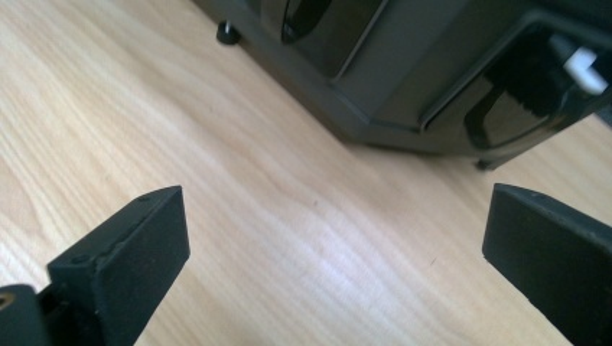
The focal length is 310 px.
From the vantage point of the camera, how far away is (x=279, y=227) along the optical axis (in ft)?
0.61

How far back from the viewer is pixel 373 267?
7.63 inches

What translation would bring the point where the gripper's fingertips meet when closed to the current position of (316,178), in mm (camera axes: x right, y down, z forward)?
(-1, -3, 97)

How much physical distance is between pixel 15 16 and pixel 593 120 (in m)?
0.55

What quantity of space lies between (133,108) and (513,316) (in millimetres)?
281

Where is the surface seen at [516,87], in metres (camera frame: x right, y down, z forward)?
(0.113, -0.046, 0.167)

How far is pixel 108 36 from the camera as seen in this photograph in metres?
0.21

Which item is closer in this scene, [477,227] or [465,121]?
[465,121]

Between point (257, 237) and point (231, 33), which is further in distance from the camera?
point (231, 33)

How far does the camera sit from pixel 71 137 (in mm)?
171

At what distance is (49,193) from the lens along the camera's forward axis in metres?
0.16

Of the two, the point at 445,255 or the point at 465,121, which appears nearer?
the point at 465,121

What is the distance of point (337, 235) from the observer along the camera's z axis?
19.6cm

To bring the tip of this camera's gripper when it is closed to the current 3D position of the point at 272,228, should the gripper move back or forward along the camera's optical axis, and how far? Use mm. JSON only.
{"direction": "forward", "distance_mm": 72}

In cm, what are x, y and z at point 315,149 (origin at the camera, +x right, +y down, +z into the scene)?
(0.7, -1.6, 22.0)

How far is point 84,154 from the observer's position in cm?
16.9

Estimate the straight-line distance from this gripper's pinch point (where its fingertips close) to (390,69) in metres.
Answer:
0.09

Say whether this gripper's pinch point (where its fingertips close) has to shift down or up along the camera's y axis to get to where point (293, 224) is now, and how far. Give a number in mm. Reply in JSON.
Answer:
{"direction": "down", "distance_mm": 25}

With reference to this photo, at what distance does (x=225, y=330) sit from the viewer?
15.4cm

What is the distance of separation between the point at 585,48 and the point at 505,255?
131 millimetres

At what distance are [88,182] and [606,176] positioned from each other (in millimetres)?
453

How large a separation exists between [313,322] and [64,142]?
0.17 m

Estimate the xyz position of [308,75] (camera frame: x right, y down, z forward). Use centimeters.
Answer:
(0.2, -6.2, 20.0)

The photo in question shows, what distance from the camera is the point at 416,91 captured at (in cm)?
17.3

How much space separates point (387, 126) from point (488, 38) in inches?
2.76

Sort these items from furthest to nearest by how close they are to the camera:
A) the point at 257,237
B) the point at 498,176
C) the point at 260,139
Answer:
the point at 498,176 > the point at 260,139 > the point at 257,237

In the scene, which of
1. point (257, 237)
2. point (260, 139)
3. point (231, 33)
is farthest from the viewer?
point (231, 33)
